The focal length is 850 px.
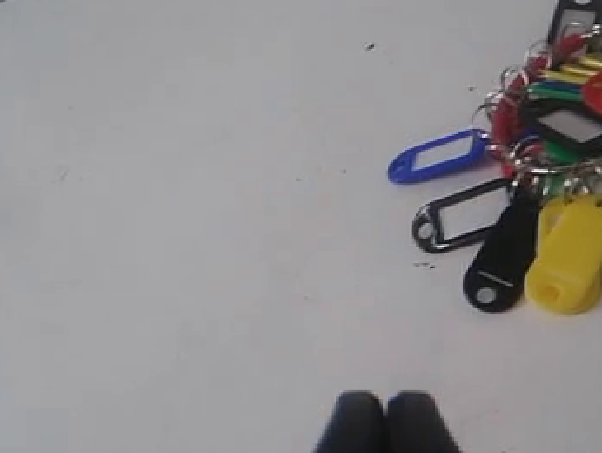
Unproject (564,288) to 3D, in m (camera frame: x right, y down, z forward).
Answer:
(0.085, 0.020, 0.271)

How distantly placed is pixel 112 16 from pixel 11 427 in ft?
1.178

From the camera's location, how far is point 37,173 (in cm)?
51.2

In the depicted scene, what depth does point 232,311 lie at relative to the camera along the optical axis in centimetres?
34.9

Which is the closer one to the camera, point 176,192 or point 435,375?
point 435,375

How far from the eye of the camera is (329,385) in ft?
0.979

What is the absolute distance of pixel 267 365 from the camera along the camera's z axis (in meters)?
0.318

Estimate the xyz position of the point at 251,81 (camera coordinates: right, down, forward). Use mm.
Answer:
(-27, -80, 476)

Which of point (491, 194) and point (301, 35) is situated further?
point (301, 35)

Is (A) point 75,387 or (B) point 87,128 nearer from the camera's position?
(A) point 75,387

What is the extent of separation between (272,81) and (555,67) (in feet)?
0.567

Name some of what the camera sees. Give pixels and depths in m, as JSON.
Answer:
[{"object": "key tags", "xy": [564, 178], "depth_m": 0.296}]

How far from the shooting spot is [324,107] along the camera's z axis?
1.395 ft

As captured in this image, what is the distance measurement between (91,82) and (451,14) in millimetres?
253

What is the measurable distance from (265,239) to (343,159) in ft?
0.172

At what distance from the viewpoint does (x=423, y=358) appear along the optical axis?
28.8 cm

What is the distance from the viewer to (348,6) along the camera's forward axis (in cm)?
48.6

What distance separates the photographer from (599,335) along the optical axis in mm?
262
